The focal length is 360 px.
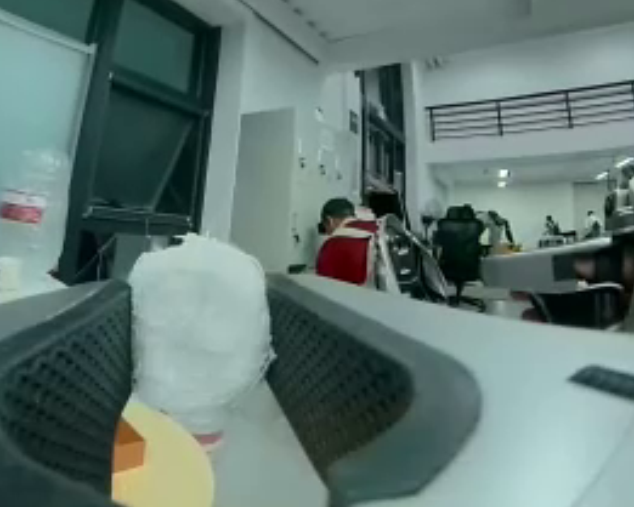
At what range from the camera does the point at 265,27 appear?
2.457 metres

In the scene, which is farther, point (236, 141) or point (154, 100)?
point (236, 141)

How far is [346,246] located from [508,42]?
228.4 centimetres

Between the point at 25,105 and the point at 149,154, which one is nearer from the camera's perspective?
the point at 25,105

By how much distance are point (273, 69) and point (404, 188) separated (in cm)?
547.6

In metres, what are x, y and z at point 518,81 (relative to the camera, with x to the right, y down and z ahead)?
(4.119, -2.934, 6.709)

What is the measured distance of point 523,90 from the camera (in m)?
6.699

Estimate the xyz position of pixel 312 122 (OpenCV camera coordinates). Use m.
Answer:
(-0.003, -0.814, 2.287)

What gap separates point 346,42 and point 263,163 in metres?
1.854

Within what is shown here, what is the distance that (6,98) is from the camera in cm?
116.4

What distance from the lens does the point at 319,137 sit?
2377 mm

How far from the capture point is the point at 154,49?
2.012 metres

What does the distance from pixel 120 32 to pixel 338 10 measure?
6.036 ft

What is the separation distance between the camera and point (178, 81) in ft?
7.451

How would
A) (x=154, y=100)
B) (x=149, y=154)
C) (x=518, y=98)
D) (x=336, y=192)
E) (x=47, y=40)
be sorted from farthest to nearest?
(x=518, y=98) → (x=336, y=192) → (x=149, y=154) → (x=154, y=100) → (x=47, y=40)

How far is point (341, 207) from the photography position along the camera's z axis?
2.155m

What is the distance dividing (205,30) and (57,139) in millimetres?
1493

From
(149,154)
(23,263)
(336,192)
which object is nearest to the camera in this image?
(23,263)

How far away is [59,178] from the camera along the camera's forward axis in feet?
3.395

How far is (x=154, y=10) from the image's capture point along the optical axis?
6.244 feet

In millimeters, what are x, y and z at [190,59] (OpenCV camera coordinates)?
(-886, -1407, 2334)

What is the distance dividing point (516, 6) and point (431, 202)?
18.269 ft

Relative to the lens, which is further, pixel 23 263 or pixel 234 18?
pixel 234 18
